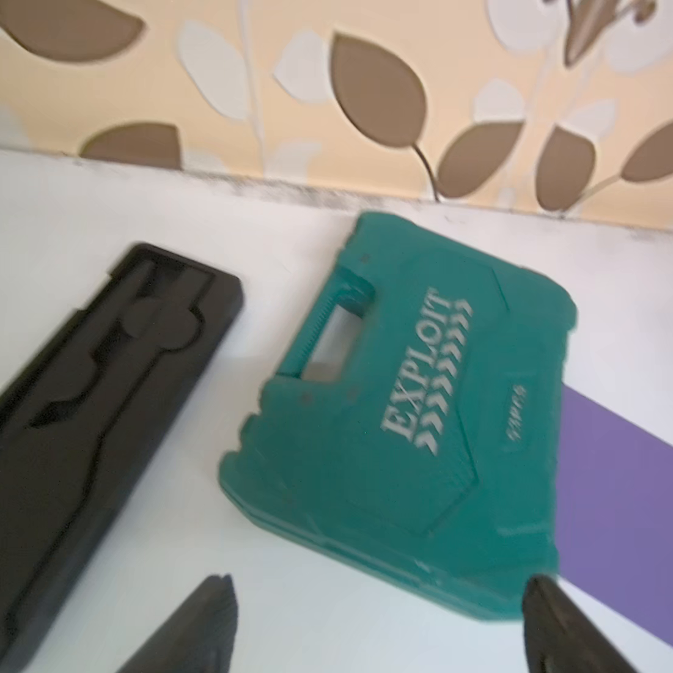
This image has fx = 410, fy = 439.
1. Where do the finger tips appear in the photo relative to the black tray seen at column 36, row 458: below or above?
below
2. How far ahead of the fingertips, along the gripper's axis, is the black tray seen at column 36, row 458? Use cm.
11.4
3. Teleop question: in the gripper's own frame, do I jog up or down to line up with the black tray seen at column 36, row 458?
down
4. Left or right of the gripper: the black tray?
left
